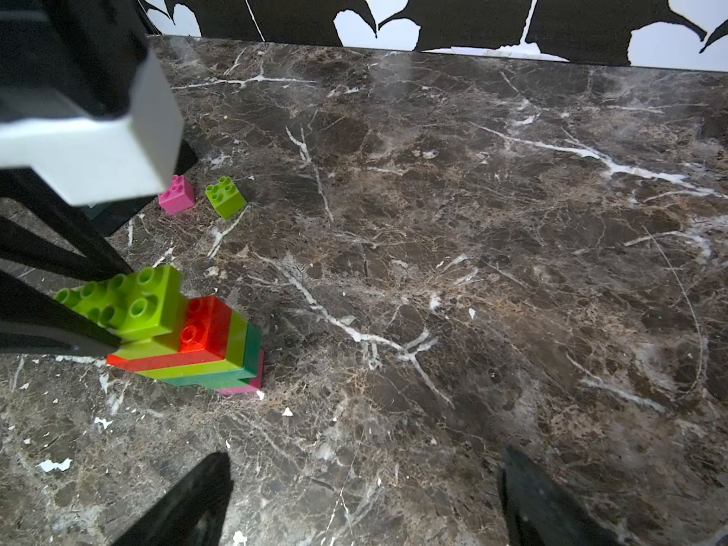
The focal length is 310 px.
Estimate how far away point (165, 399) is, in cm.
26.7
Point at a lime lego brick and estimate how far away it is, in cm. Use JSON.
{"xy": [135, 304], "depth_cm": 14.9}
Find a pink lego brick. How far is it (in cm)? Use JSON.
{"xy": [175, 200], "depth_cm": 35.7}
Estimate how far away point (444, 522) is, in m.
0.20
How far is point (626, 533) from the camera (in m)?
0.18
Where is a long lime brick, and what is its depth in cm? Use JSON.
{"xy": [234, 364], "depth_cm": 19.5}
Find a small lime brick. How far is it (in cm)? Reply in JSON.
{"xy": [228, 202], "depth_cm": 34.0}
